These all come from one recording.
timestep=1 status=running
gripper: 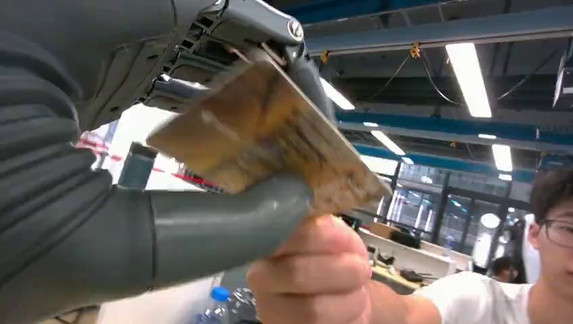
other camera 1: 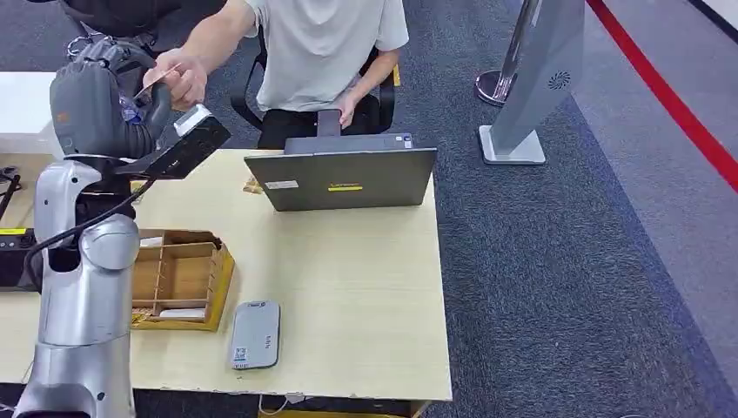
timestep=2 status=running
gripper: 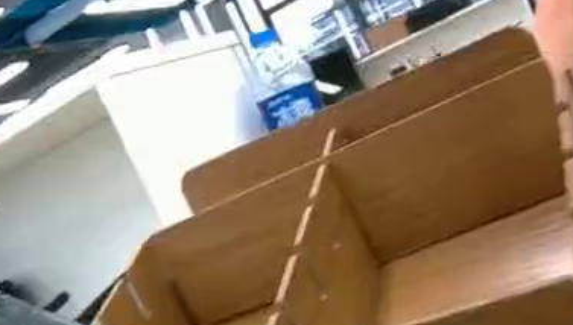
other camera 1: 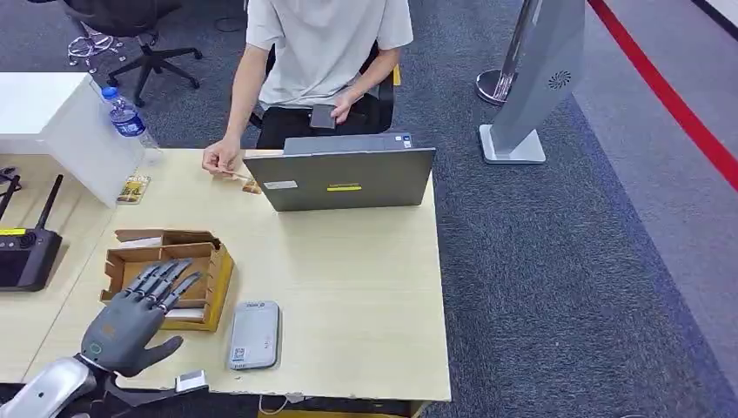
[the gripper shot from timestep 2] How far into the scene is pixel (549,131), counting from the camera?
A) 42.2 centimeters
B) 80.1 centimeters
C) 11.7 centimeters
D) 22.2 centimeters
D
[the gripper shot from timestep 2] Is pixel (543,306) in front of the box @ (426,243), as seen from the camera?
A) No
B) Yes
B
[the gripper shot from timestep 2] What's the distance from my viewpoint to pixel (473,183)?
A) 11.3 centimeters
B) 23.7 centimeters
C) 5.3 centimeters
B
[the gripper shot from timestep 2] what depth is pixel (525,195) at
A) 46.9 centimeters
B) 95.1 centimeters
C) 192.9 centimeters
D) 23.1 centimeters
D
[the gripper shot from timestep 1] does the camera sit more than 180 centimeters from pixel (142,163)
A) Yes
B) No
B
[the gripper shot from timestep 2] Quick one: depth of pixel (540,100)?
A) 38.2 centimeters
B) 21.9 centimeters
B
